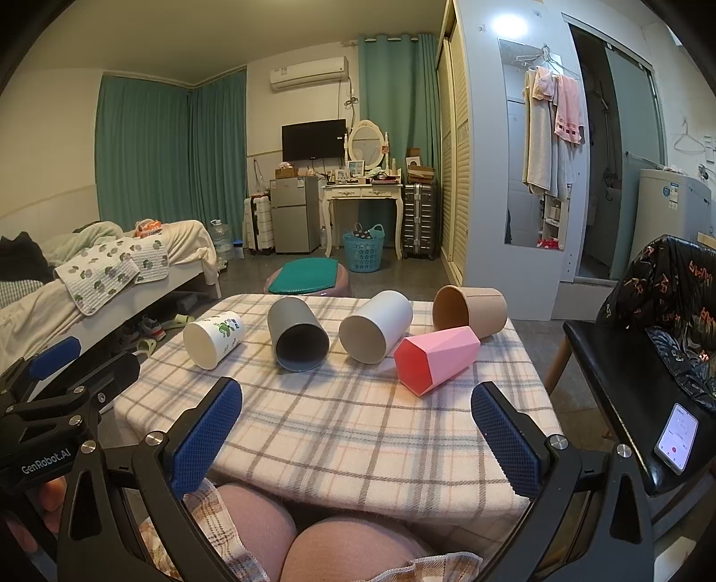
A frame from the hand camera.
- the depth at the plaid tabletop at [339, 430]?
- 0.26 m
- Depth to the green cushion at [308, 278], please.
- 0.81 m
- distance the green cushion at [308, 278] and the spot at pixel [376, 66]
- 2.81 m
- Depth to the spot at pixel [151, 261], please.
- 1.17 m
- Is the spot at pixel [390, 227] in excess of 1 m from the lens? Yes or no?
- yes
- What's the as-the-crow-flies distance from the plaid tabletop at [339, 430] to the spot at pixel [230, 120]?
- 3.84 m
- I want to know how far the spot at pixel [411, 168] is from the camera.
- 2.31 m
